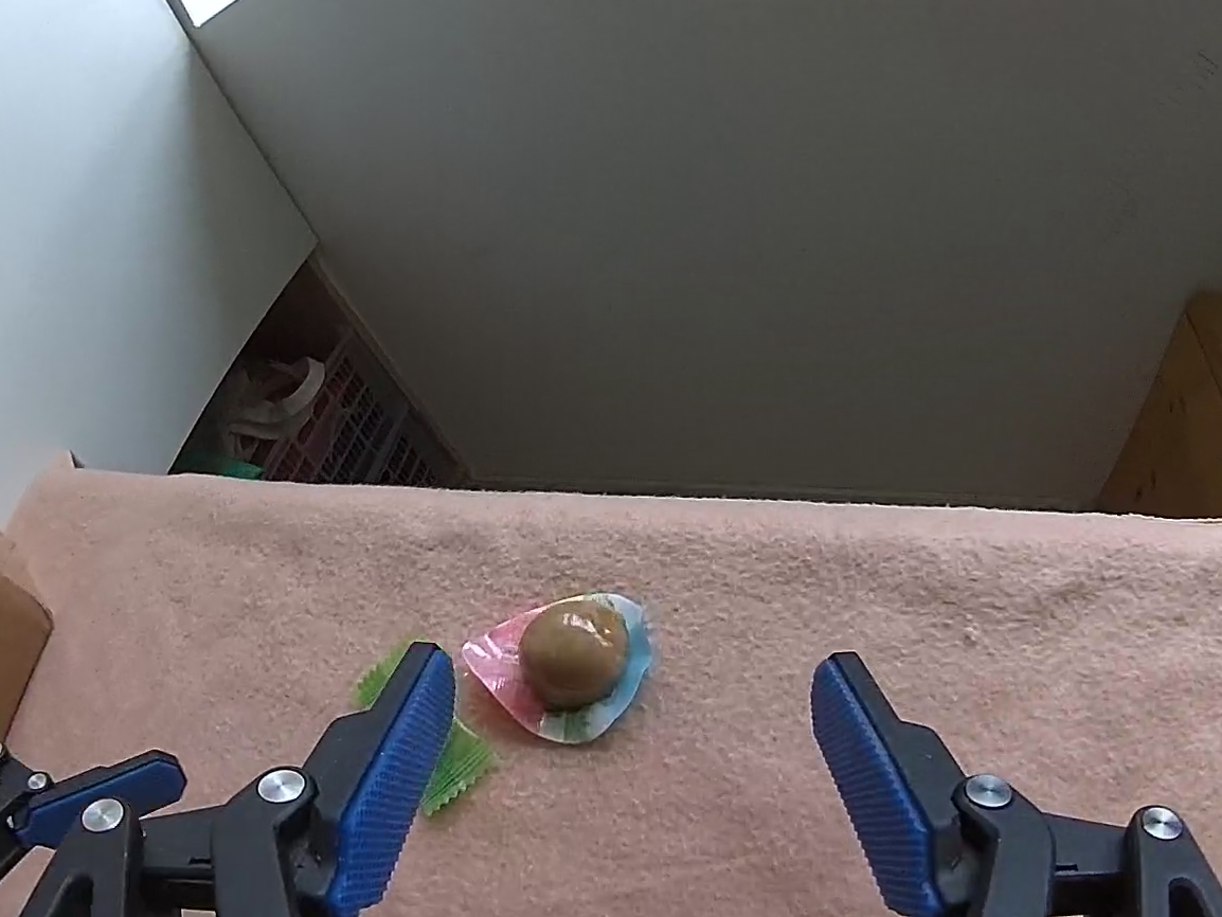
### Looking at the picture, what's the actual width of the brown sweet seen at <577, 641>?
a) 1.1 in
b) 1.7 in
a

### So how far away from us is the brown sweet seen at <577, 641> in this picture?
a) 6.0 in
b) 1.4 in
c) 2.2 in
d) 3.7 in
a

